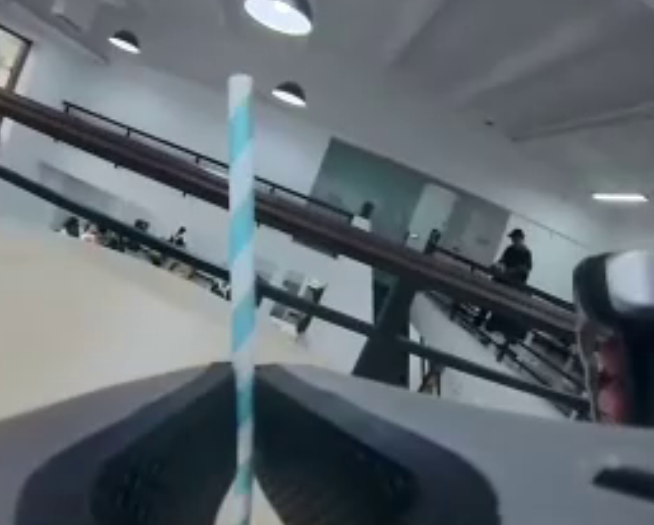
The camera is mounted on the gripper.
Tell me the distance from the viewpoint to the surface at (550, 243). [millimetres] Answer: 7457
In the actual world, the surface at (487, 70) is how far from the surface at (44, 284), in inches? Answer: 233.8
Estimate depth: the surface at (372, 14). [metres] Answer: 4.368
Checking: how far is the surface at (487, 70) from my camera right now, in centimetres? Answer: 498.3
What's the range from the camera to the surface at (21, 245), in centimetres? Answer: 56.2
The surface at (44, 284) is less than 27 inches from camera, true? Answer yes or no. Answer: yes
